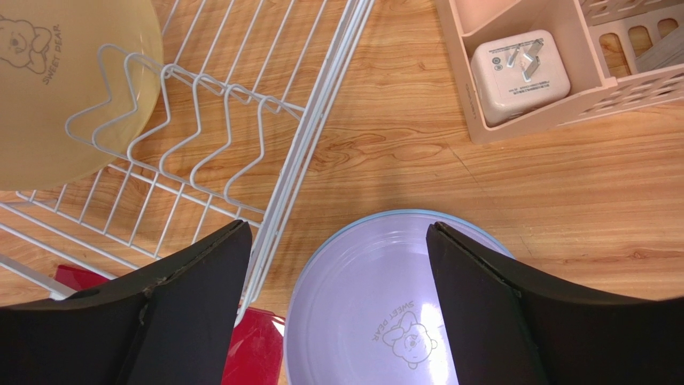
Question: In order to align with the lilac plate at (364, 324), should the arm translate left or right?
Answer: right

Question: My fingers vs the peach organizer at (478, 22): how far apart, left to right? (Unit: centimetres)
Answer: right: 12.2 cm

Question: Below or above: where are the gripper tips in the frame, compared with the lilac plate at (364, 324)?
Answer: above

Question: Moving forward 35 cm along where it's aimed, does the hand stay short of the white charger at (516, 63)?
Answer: no

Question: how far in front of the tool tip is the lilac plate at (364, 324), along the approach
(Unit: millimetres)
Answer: 15 mm

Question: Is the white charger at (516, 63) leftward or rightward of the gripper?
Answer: right

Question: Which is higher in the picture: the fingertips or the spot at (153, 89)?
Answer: the spot at (153, 89)

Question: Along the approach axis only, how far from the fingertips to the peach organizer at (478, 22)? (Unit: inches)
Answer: 8.7 in

